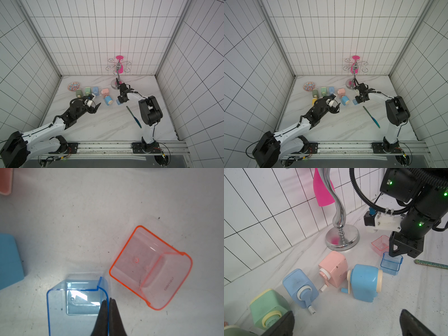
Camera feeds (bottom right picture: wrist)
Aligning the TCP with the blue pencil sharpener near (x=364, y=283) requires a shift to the right.
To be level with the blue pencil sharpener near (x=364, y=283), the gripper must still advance 0.114 metres.
